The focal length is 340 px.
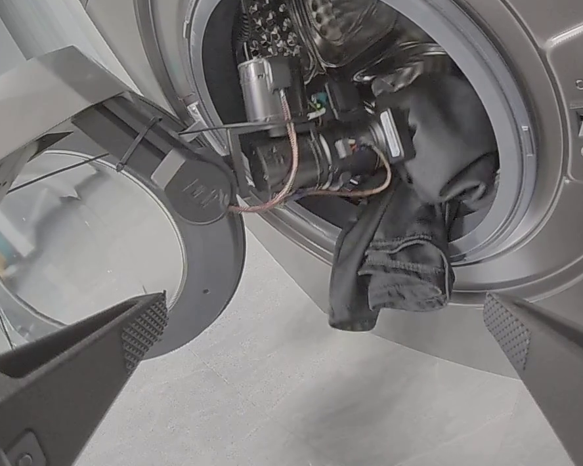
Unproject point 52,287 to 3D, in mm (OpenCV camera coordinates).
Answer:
(-350, 100, 466)

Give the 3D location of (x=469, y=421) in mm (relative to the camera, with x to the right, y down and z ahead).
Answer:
(255, 302, 472)

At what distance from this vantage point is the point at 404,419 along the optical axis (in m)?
0.533

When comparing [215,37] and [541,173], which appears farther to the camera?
[215,37]

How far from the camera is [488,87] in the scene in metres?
0.148

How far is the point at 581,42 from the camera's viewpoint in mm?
103

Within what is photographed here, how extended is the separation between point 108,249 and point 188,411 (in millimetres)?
512

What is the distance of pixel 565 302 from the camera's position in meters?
0.251

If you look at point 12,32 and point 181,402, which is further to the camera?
point 12,32

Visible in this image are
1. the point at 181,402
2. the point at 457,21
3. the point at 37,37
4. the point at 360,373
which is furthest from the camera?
the point at 37,37

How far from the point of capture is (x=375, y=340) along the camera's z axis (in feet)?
2.165

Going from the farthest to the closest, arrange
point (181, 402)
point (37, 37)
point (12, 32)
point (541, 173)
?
point (12, 32) → point (37, 37) → point (181, 402) → point (541, 173)

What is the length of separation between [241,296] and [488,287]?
2.422 ft

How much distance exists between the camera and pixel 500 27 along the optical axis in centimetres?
12.3

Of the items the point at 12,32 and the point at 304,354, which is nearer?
the point at 304,354

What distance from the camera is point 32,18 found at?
6.355 feet

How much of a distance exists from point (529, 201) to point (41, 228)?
1.752ft

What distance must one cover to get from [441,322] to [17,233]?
1.868 ft

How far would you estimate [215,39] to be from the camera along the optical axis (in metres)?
0.276

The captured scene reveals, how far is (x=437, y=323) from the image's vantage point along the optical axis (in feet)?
1.446

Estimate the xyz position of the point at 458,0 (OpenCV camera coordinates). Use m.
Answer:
(0.081, -0.106, 0.124)

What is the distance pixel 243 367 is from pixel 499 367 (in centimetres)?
53.1

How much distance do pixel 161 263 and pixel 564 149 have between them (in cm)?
47.2
